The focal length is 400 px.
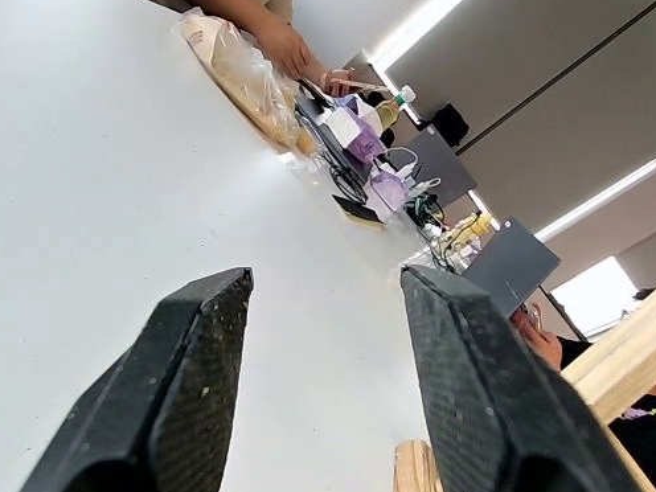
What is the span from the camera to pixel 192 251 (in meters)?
0.26

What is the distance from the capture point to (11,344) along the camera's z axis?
0.14 metres

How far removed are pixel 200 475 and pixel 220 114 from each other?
1.492 ft

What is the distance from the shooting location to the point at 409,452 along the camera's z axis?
0.30 metres

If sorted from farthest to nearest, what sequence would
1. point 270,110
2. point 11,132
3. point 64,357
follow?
point 270,110, point 11,132, point 64,357

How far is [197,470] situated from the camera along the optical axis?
0.207 ft

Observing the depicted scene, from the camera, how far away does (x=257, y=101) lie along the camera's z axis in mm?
522

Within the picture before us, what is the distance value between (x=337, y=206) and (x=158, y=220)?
0.41 metres

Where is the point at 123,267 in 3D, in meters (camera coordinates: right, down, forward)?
(-0.106, 0.011, 0.205)

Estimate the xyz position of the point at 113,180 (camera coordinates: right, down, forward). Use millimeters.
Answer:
(-130, -40, 240)

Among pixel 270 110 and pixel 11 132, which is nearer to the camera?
pixel 11 132

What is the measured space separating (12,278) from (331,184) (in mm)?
578

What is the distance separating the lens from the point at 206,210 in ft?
1.01

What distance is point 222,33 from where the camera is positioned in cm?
50.3

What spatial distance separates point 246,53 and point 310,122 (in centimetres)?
28.2

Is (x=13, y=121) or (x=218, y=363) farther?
(x=13, y=121)

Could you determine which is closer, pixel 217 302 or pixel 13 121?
pixel 217 302

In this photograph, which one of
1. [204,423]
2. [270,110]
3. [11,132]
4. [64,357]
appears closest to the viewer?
[204,423]

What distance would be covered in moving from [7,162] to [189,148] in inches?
6.68

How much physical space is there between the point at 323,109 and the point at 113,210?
0.82m

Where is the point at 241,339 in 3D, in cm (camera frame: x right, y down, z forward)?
(-2.0, 2.1, 9.0)

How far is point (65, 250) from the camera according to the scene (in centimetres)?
18.3

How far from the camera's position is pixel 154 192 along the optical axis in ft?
0.87
